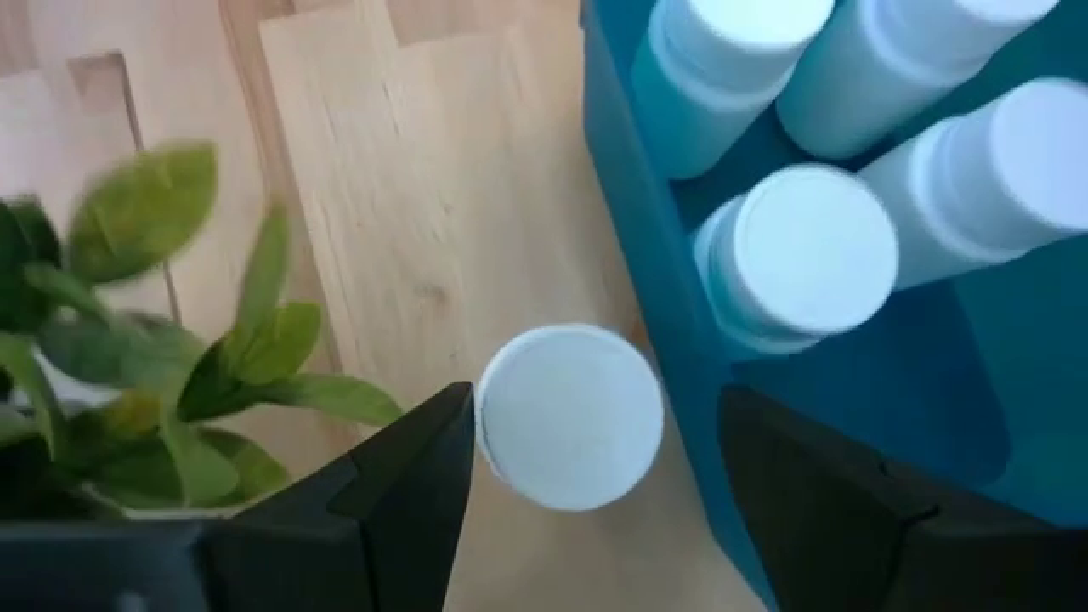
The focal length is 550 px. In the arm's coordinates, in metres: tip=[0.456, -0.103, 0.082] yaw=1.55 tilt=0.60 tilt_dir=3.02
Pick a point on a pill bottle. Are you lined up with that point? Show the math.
Pill bottle: pixel (570, 417)
Where the gripper would land, going straight down: (599, 407)
Gap right in the image: about -0.006 m
Gap up in the image: about -0.002 m
Image right, in the arm's axes = (cos(yaw), sin(yaw)) = (cos(1.55), sin(1.55)) = (0.021, 1.000)
Image up, in the arm's axes = (-sin(yaw), cos(yaw)) = (-1.000, 0.021)
Move = gap right * image right + gap up * image up = -0.006 * (0.021, 1.000) + (-0.002) * (-1.000, 0.021) = (0.002, -0.006) m
Target = tip + move = (0.456, -0.103) + (0.002, -0.006) = (0.458, -0.109) m
Length of the move = sqrt(0.002^2 + (-0.006)^2) = 0.006 m
Lined up (within 0.02 m)? 0.006 < 0.02, so yes
